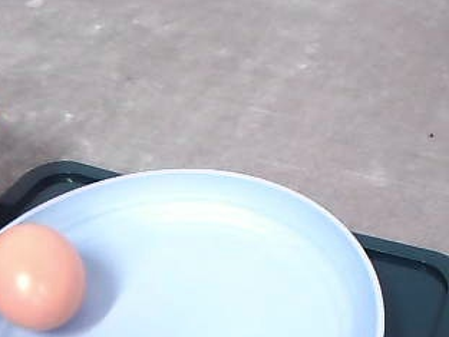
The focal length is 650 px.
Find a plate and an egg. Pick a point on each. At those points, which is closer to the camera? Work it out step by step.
Plate: at (228, 284), depth ≈ 32.3 cm
Egg: at (33, 276), depth ≈ 28.1 cm
Depths: 28.1 < 32.3
Closer: egg
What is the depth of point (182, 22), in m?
0.535
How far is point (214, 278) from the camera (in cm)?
32.6
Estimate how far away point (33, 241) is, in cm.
29.1
